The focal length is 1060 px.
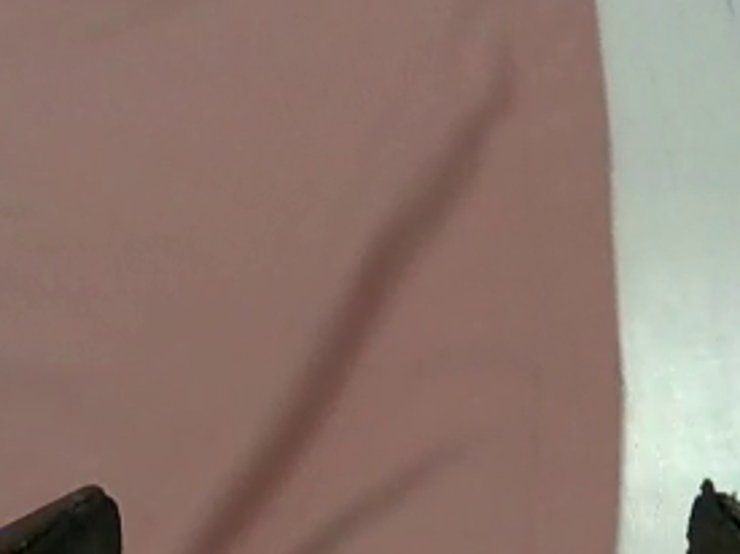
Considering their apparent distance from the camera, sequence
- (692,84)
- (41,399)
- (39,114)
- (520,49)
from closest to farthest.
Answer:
1. (692,84)
2. (520,49)
3. (41,399)
4. (39,114)

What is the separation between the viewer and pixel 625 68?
1.156 feet

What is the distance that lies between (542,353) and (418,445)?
0.162 ft

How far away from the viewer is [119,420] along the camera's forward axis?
381 mm

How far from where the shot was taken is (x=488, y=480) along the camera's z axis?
0.325 m

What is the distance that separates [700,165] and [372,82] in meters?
0.120

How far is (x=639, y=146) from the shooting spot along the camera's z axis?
34.2cm

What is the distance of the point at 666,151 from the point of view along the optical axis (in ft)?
1.110

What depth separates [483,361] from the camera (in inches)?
13.29

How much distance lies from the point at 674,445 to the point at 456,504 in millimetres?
70

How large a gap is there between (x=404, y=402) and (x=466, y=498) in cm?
3.8

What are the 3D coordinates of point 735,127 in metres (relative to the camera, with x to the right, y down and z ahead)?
(0.116, -0.047, 0.332)

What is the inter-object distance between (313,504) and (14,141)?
201 millimetres

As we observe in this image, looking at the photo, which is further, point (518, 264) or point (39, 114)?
point (39, 114)

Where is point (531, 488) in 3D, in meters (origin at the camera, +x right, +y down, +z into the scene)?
(0.050, 0.065, 0.320)

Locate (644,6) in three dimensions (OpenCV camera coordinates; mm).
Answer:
(92, -89, 357)

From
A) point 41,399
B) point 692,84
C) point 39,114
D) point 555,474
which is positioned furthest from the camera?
point 39,114

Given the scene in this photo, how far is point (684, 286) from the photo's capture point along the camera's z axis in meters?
0.322

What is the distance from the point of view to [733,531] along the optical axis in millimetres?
124

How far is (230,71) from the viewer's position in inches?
16.14

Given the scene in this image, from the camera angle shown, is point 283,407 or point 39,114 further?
point 39,114

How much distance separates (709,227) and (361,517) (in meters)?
0.143
